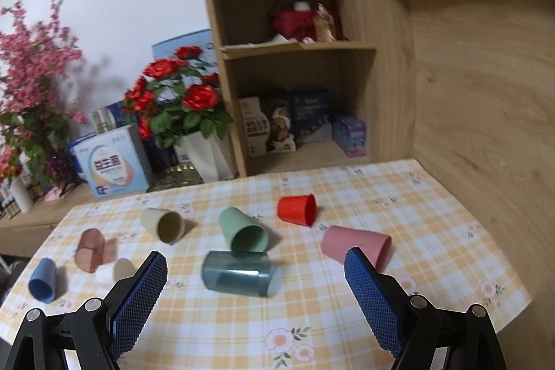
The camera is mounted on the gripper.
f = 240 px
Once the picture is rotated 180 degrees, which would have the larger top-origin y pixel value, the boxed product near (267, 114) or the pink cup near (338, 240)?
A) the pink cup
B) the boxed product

B

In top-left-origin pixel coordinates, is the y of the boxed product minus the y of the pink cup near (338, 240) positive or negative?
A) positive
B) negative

B

